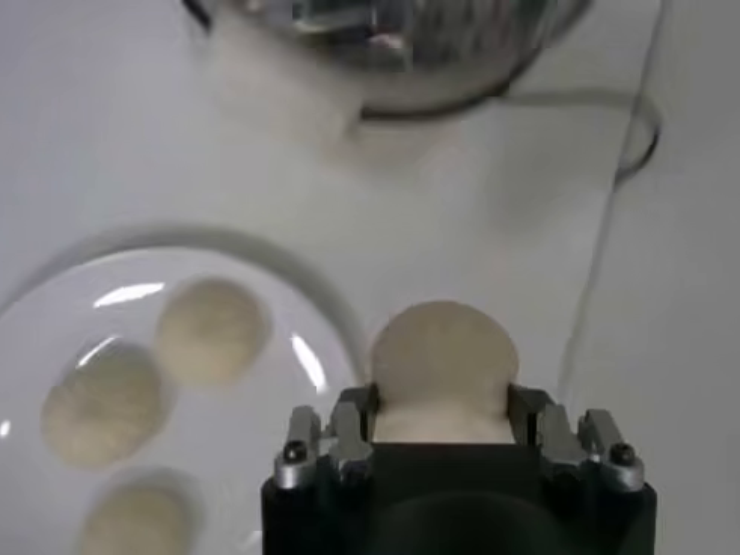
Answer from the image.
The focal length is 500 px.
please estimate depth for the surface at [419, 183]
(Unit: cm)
Estimated at 49.0 centimetres.

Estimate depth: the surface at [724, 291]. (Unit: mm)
Looks like 552 millimetres.

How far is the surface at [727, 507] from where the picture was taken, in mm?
536 millimetres.

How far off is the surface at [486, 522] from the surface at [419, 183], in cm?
I'd say 39.7 centimetres.

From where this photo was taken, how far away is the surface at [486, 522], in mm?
125 millimetres from the camera.

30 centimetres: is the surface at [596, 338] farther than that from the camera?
Yes.

